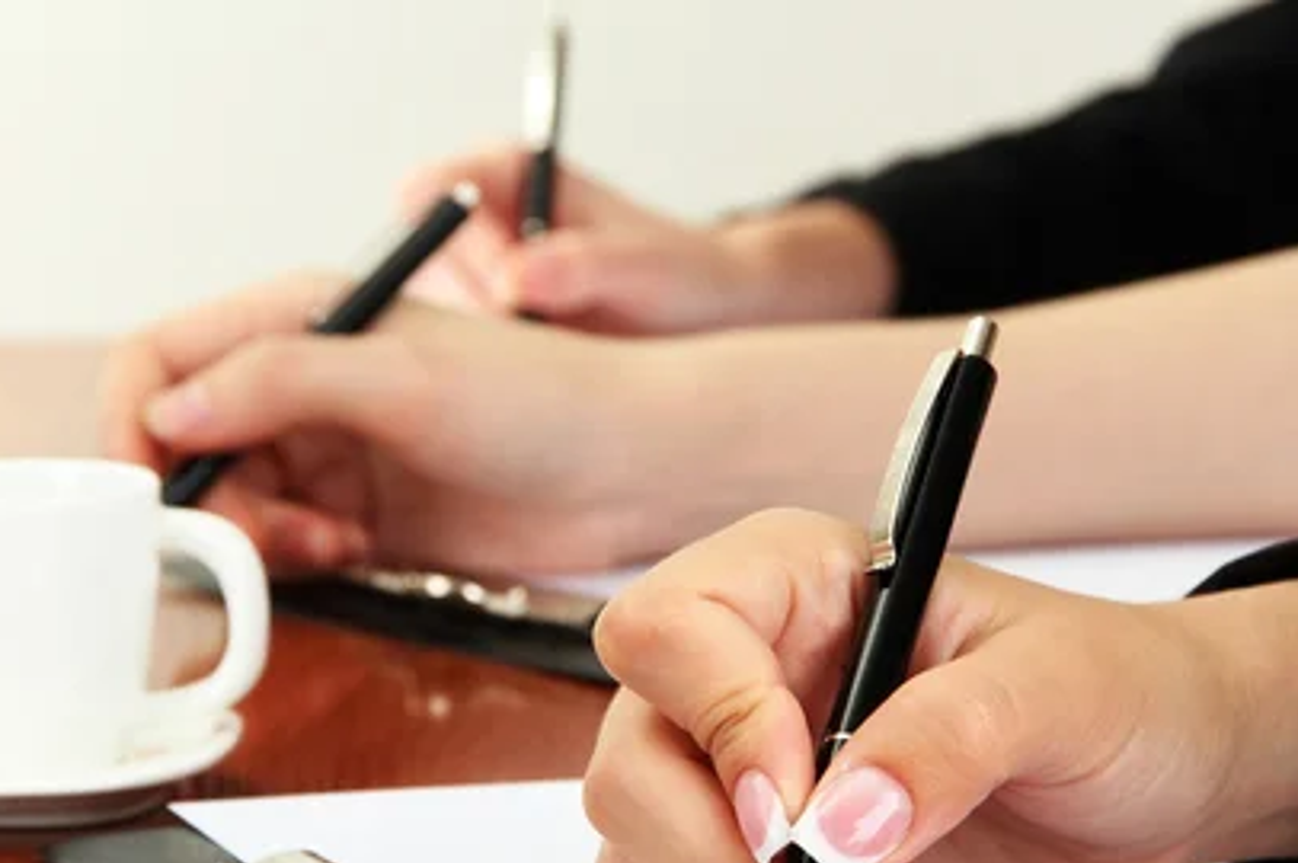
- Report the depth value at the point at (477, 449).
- 1.22 m
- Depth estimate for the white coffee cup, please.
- 0.98 m
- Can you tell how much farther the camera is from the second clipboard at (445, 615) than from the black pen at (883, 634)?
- 0.37 m
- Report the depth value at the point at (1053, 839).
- 0.87 m
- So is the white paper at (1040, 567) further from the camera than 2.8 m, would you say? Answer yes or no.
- No
